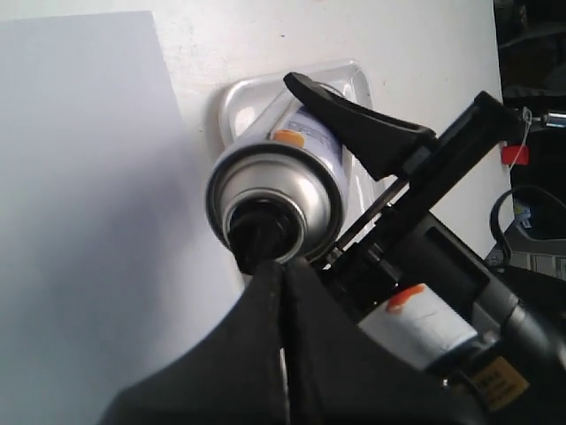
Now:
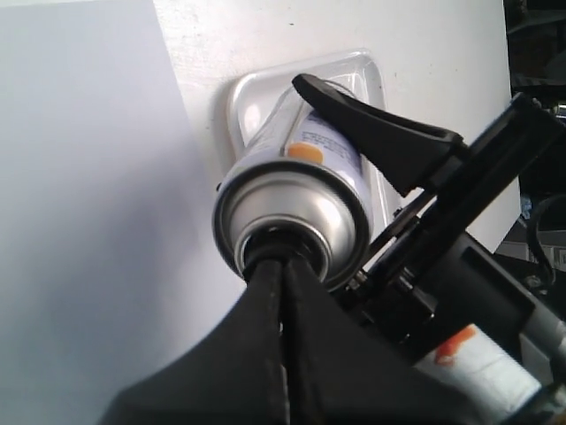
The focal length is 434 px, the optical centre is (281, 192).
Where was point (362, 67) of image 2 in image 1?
[350, 76]
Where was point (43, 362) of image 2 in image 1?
[48, 337]
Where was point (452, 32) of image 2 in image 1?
[441, 43]
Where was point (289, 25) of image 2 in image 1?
[281, 36]
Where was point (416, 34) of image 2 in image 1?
[404, 45]
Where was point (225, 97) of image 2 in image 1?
[218, 102]
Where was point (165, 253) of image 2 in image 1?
[161, 243]
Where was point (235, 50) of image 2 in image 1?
[228, 60]
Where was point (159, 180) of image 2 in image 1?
[156, 176]
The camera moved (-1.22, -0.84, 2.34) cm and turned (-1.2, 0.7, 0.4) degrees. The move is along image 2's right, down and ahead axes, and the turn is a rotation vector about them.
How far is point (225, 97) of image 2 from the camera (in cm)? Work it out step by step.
Same point in image 1: (218, 102)
Lens distortion: small
With the camera's turn undone = (218, 102) rotated by (1.2, -0.7, -0.4) degrees = (212, 93)
Disparity in x = 212 - 225 = -13 px
Pixels from centre = 212 - 281 = -69 px
Depth = (focal length · move right - pixels from centre · move ahead) / disparity = (434 · (-1.22) - (-69) · 2.34) / (-13) = (-529.48 - (-161.46)) / (-13) = -368.02 / (-13) = 28.3 cm
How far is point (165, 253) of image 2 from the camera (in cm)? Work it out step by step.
Same point in image 1: (161, 243)
Lens distortion: small
With the camera's turn undone = (161, 243) rotated by (1.2, -0.7, -0.4) degrees = (156, 235)
Disparity in y = 235 - 253 = -18 px
Pixels from centre = 235 - 192 = 43 px
Depth = (focal length · move down - pixels from centre · move ahead) / disparity = (434 · (-0.84) - 43 · 2.34) / (-18) = (-364.56 - 100.62) / (-18) = -465.18 / (-18) = 25.8 cm
